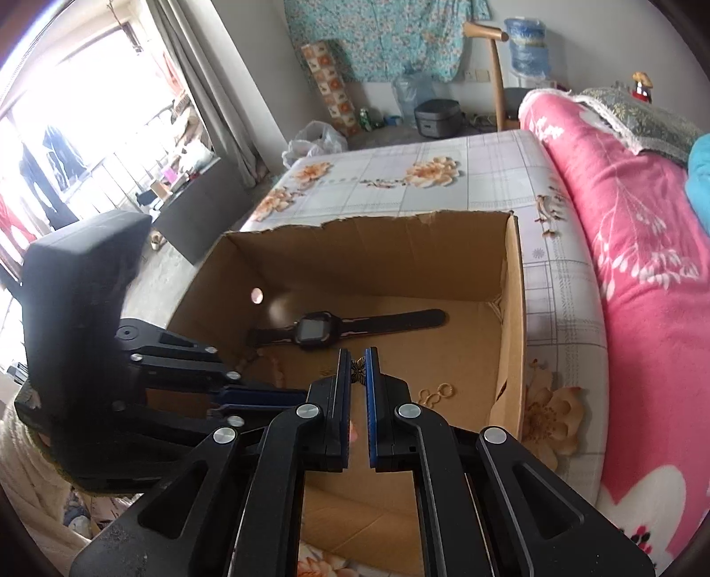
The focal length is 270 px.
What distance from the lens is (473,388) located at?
8.43 inches

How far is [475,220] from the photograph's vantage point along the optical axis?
7.20 inches

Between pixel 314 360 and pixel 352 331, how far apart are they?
2.01 inches

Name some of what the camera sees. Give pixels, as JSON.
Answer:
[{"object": "small bronze-coloured trinket", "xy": [357, 369]}]

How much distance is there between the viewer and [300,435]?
7.0cm

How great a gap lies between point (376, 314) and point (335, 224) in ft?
0.35

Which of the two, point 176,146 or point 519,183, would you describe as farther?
point 176,146

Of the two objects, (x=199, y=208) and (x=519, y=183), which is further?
(x=199, y=208)

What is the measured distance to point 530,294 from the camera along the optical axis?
0.769 ft

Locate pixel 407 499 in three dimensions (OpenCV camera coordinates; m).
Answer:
(0.036, 0.172, 0.176)

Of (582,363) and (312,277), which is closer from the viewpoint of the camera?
(582,363)

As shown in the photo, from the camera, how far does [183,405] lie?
0.22 meters

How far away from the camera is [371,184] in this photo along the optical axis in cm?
45.5

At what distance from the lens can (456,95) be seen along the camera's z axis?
4.634ft

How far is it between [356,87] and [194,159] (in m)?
1.23

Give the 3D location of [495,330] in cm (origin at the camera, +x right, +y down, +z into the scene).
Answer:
(12.4, 3.6, 23.4)

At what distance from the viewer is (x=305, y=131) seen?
1.52m

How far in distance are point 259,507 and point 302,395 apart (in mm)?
97
